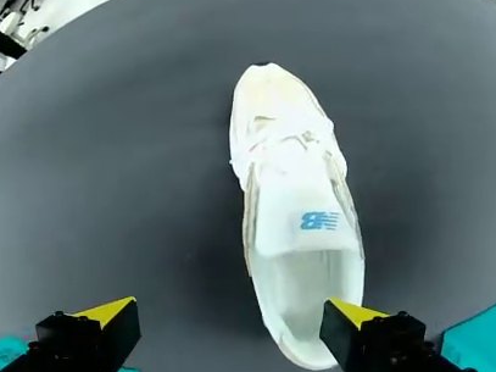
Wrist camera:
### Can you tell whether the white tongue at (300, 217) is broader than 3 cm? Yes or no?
yes

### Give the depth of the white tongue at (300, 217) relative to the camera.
Estimated at 14.4 cm.

